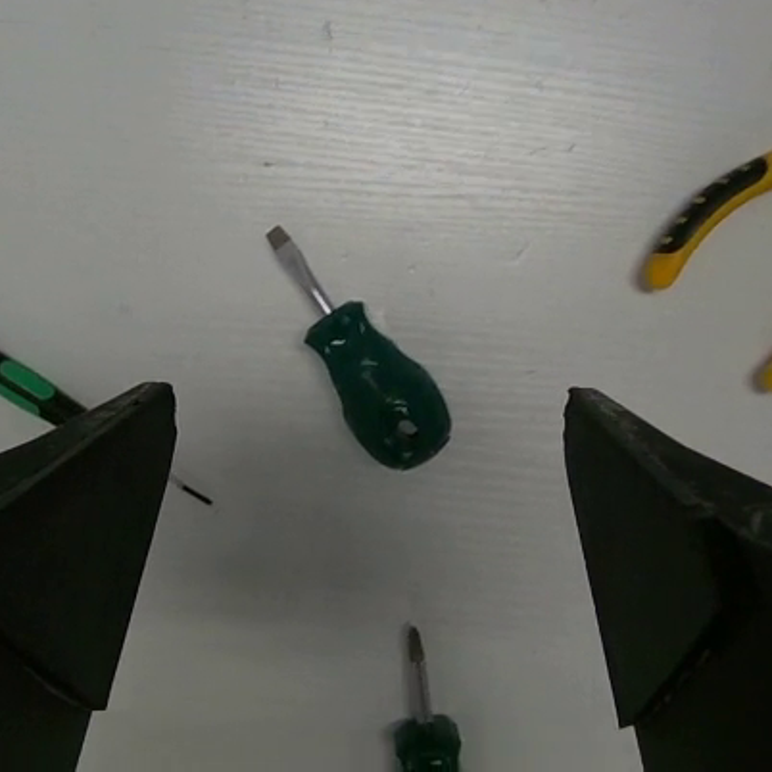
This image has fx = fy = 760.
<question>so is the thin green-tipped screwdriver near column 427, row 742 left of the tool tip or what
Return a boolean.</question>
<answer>False</answer>
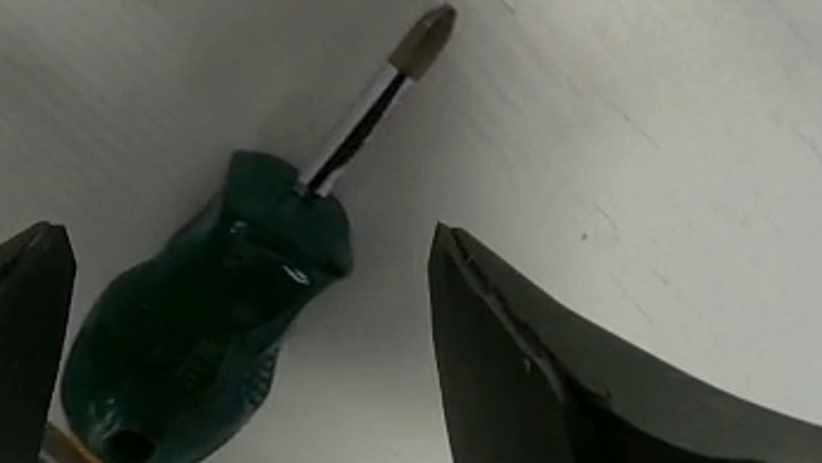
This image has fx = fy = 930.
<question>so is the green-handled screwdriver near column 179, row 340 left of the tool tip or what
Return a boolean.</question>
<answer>True</answer>
